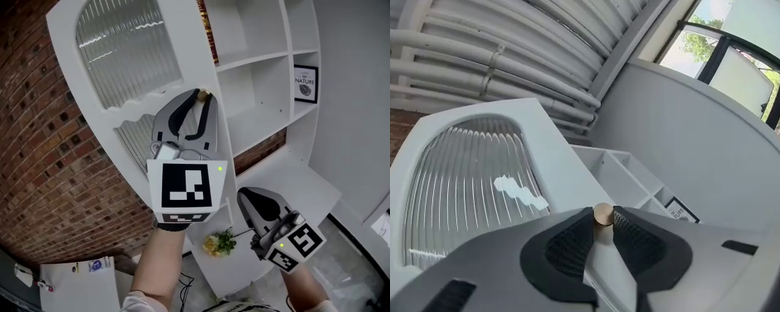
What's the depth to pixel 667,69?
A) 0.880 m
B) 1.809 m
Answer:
A
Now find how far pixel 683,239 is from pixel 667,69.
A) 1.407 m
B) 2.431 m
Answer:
A
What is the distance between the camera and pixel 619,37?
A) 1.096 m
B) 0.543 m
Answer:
A
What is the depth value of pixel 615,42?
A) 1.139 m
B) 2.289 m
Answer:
A
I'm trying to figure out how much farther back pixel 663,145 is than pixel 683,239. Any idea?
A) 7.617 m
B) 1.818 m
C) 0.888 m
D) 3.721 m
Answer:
C
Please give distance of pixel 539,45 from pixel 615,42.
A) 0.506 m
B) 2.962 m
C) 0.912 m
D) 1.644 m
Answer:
C
